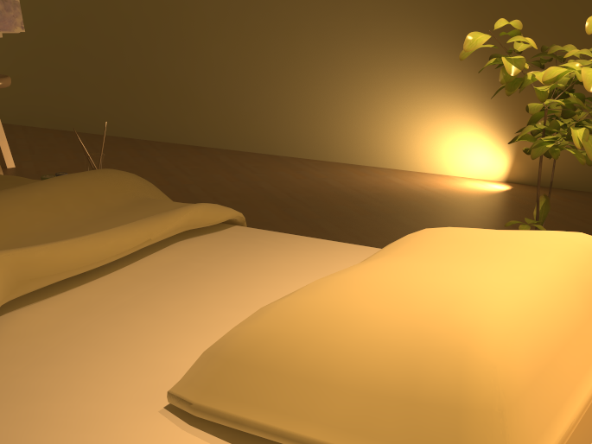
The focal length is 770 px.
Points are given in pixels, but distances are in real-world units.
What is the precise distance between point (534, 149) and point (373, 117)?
306 centimetres

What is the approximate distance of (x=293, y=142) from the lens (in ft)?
16.0

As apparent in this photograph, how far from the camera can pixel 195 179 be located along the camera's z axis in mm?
4161

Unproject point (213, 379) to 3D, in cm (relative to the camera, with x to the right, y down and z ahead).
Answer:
(-11, 20, 99)

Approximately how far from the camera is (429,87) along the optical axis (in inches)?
175

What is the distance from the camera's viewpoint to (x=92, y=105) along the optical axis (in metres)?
5.42

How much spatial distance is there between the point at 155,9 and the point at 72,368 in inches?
169

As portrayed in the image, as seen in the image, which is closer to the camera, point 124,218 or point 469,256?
point 469,256

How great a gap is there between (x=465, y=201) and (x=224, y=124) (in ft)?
6.01

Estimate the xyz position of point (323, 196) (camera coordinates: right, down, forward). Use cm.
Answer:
(14, -13, 389)

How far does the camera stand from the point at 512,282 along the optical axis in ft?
3.35

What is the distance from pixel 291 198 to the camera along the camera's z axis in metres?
3.83

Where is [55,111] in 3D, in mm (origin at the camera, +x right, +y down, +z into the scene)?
(-1761, -814, 5567)

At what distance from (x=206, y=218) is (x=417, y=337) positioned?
95 cm

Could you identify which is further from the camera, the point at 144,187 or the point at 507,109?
the point at 507,109

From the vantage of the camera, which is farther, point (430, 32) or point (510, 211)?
point (430, 32)

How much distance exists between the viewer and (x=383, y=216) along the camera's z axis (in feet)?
11.7

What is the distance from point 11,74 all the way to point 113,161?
1.68m

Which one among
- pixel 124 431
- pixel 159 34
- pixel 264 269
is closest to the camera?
pixel 124 431

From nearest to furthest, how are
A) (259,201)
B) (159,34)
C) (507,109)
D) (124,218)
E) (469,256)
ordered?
(469,256)
(124,218)
(259,201)
(507,109)
(159,34)

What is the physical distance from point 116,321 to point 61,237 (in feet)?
1.33

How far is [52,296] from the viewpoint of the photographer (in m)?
1.39

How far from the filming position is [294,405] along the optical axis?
36.0 inches
